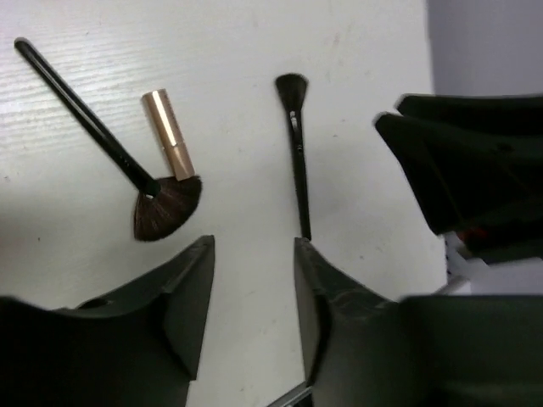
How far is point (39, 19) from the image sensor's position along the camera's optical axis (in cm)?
24.9

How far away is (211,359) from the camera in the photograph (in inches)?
14.33

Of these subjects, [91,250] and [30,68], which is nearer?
[30,68]

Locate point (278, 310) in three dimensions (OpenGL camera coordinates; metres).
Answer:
(0.016, -0.125, -0.399)

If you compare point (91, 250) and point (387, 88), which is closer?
point (91, 250)

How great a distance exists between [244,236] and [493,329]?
33.3cm

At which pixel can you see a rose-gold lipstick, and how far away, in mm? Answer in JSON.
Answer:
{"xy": [168, 135], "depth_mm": 290}

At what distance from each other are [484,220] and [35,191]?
31.1cm

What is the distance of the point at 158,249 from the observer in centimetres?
31.8

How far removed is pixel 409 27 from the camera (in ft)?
1.432

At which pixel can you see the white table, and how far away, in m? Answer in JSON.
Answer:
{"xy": [365, 76], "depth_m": 0.411}

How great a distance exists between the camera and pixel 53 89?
0.840 ft

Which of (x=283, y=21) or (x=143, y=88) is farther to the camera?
(x=283, y=21)

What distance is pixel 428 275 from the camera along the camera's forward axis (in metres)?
0.537

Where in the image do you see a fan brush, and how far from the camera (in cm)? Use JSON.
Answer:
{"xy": [165, 208], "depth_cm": 30.4}

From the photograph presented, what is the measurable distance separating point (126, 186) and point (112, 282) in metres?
0.089

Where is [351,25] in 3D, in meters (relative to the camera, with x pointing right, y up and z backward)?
(0.102, 0.214, -0.390)

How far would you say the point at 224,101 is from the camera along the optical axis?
328mm

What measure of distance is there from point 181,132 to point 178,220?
0.270 ft

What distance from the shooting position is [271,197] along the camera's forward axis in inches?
14.57
